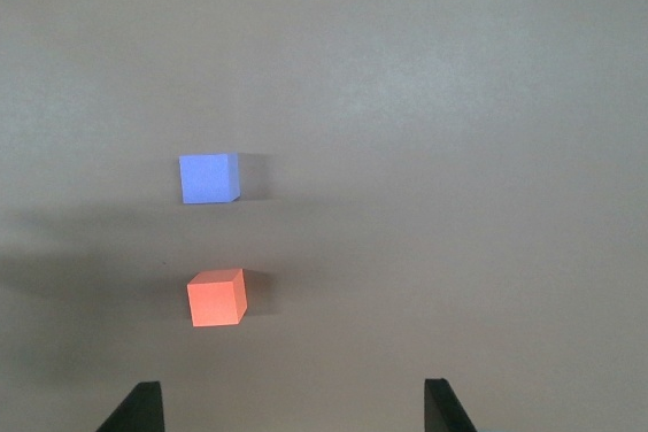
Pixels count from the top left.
**Question:** If a level laser beam moves downward across the image from its top, which of the orange block at (217,292) or the blue block at (209,175) does it cross first?
**Answer:** the blue block

**Question:** From which side should air be blown at the blue block at (209,175) to move it away from the photo's middle, left or right?
**Answer:** right

